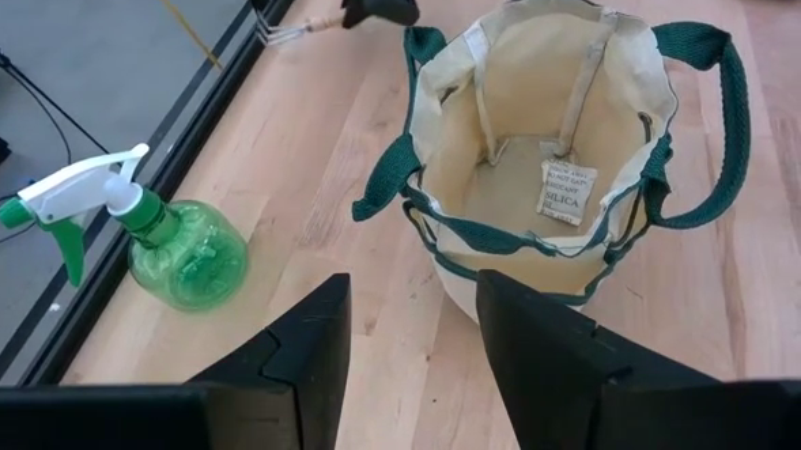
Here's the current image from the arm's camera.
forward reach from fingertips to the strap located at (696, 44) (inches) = 6.7
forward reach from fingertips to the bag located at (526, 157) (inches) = 11.3
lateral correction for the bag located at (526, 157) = right
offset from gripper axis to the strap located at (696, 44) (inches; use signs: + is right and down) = (6.9, -2.3)
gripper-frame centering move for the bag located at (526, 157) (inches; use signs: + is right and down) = (5.1, 1.4)
